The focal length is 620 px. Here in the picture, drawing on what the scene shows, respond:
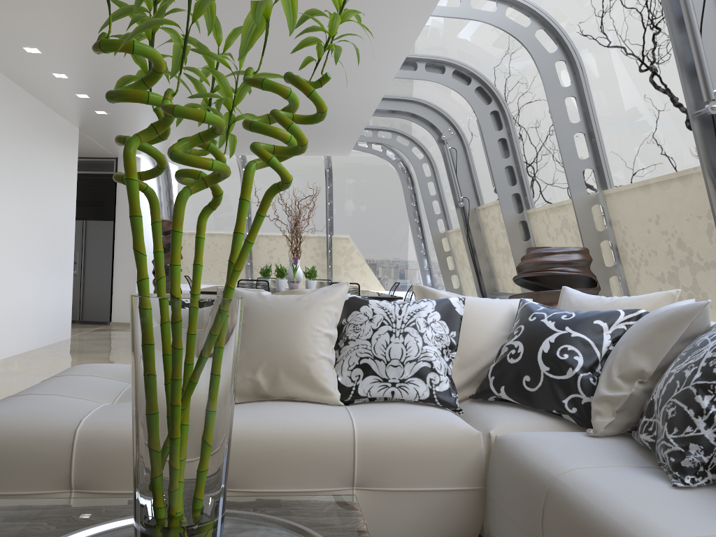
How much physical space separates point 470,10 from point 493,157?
190 centimetres

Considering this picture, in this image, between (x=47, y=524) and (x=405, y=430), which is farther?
(x=405, y=430)

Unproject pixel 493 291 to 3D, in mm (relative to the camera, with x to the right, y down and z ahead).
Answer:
(1746, 292, 7962)

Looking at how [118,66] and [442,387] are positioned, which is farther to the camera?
[118,66]

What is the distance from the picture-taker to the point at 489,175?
742cm

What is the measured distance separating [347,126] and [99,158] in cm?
521

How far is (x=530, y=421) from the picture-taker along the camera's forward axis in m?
2.27

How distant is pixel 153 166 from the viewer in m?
11.2

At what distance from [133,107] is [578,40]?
506 centimetres

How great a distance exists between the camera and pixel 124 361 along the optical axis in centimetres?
656

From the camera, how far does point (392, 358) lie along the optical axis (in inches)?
97.5

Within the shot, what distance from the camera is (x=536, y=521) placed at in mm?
1744

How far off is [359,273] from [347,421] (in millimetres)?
9415

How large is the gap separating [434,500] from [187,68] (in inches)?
62.7

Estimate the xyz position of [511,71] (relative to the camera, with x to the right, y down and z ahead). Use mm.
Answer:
(1462, -1875, 5906)

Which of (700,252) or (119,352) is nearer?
(700,252)

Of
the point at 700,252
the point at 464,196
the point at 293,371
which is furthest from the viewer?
the point at 464,196

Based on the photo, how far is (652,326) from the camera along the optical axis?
203 centimetres

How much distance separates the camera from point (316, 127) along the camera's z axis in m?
8.06

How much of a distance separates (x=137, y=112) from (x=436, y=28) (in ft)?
13.0

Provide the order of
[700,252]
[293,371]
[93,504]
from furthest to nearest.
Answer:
[700,252]
[293,371]
[93,504]

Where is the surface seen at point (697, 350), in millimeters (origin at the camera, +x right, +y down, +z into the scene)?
(956, 231, 1746)

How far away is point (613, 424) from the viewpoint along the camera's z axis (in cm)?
201
